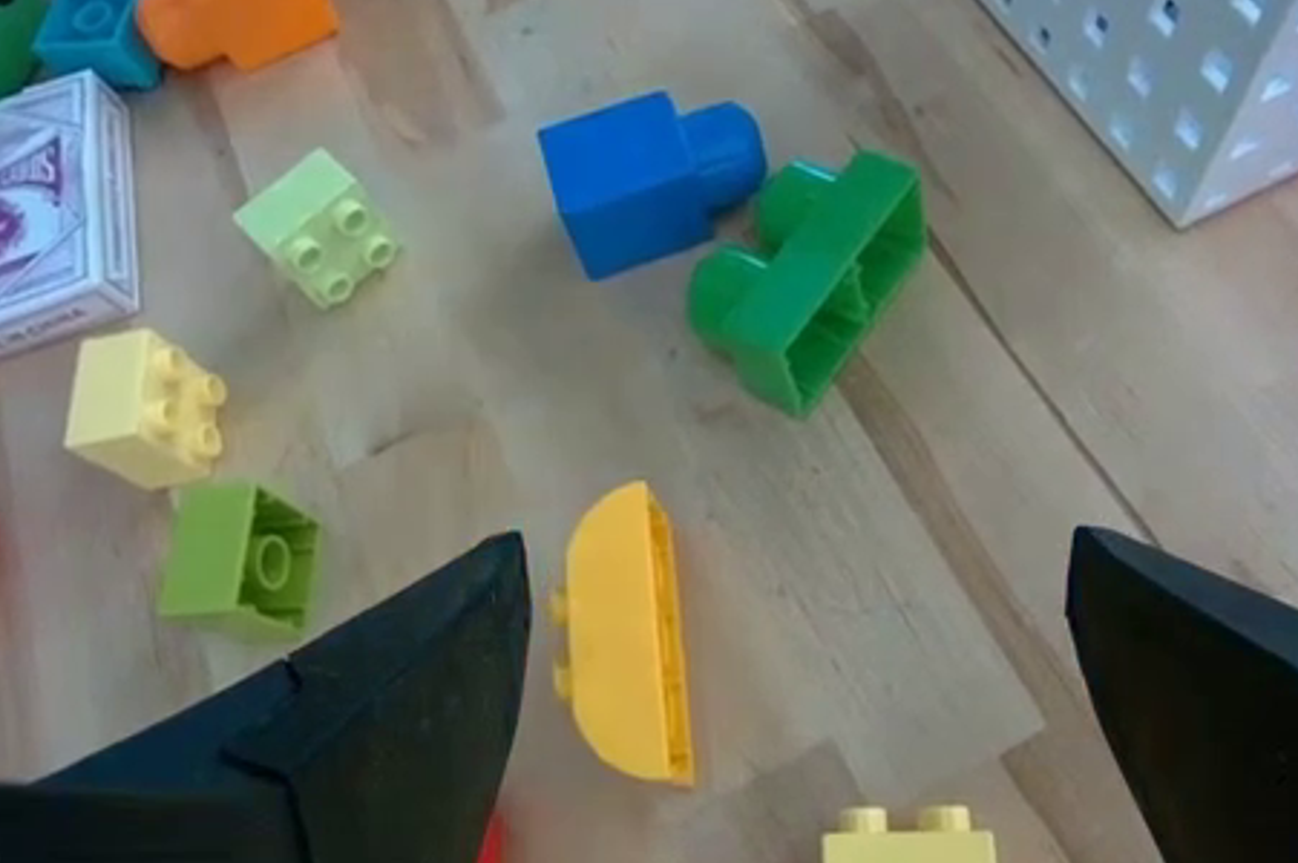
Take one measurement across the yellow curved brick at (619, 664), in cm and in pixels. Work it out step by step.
True size: about 6.0 cm
Edge pixels: (607, 492), (628, 776)
Size in the image = sqrt((628 - 607)^2 + (776 - 492)^2) = 285 px
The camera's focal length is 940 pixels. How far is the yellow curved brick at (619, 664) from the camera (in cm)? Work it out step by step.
Depth = focal length * true size / size in the image = 940 * 6.0 / 285 = 19.8 cm
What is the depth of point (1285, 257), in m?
0.249
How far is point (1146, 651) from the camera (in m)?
0.090
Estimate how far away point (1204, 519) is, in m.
0.225
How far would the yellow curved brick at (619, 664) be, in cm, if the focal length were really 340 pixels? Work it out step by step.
Depth = focal length * true size / size in the image = 340 * 6.0 / 285 = 7.2 cm
